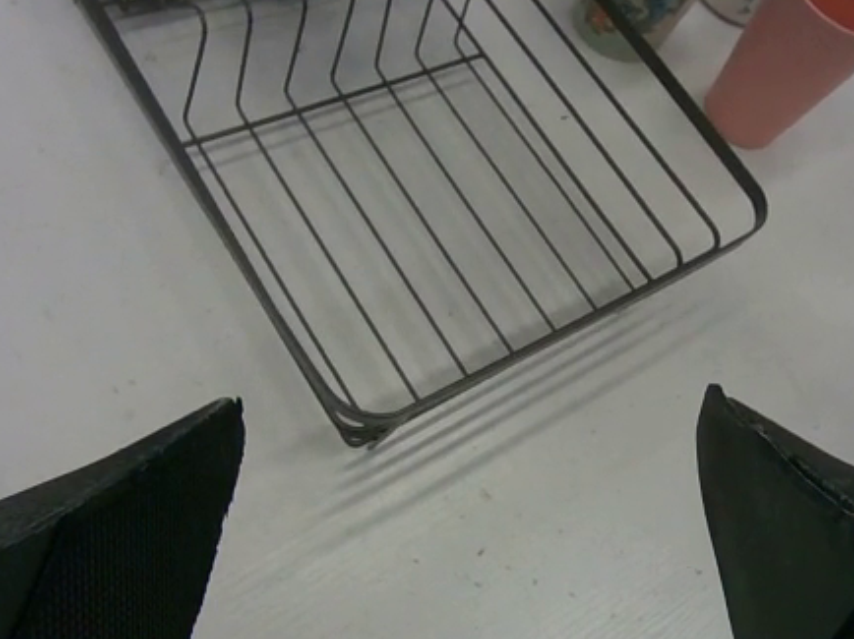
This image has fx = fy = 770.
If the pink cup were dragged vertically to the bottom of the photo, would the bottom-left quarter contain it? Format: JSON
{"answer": "no"}
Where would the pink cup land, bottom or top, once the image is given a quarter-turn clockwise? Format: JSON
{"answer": "bottom"}
